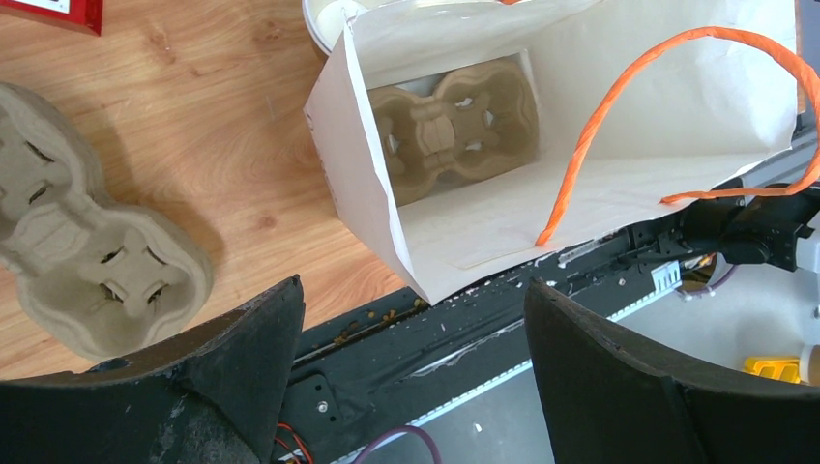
How far forward, along the gripper's axis, is the bag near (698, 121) from the tips of the jaws?
Options: 0.130 meters | 0.406 meters | 0.718 meters | 0.229 meters
0.130 meters

Exercise: find the lateral displacement from the fingertips to the bag.
Options: right: 0.169 meters | left: 0.169 meters
right: 0.169 meters

